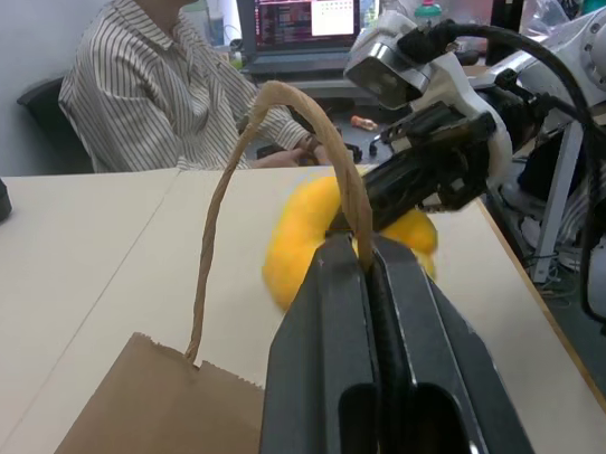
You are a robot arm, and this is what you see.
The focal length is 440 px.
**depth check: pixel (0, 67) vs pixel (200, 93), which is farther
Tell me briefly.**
Of pixel (0, 67) and pixel (200, 93), the more remote from the camera is pixel (200, 93).

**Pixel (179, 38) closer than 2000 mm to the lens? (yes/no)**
yes

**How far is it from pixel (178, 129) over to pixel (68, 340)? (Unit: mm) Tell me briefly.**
A straight line from pixel (178, 129) to pixel (68, 340) would be 727 mm long.

